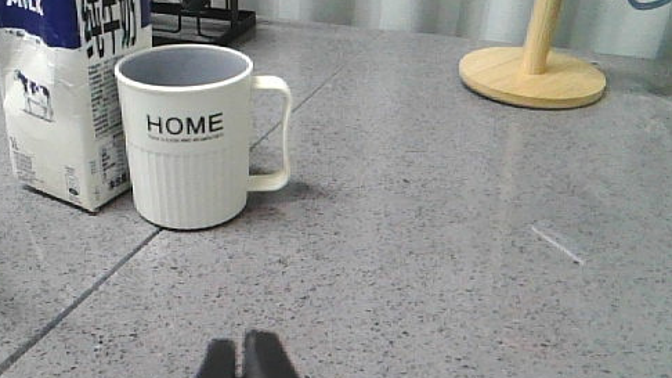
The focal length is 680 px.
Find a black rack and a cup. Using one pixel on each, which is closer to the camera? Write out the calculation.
Black rack: pixel (216, 25), depth ≈ 80.5 cm
Cup: pixel (185, 93), depth ≈ 37.5 cm
Comparison: 37.5 < 80.5
Closer: cup
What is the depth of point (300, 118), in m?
0.576
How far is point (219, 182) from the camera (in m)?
0.412
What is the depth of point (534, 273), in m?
0.382
